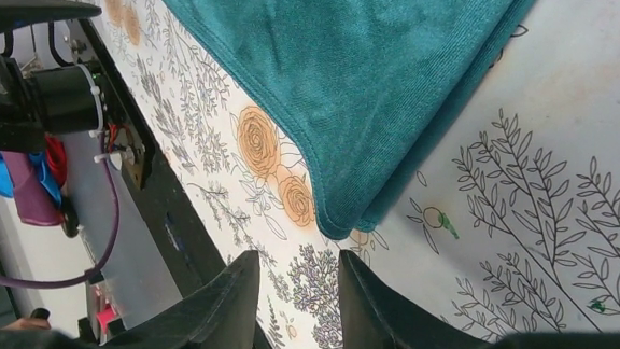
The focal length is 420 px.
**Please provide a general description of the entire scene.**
A folded teal cloth lies on a pale surface printed with flowers and leafy branches, and the dark tips of a gripper extend into view from the bottom. At the left, beyond the edge of the surface, there is dark equipment along with a purple cable and several colourful items.

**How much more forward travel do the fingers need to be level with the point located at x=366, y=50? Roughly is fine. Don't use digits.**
six centimetres

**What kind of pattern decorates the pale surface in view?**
The pale surface is decorated with a printed pattern of flowers and leafy stems.

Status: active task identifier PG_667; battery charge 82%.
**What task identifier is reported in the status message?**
PG_667

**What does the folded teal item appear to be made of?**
Soft fabric

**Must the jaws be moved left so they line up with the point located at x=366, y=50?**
nope

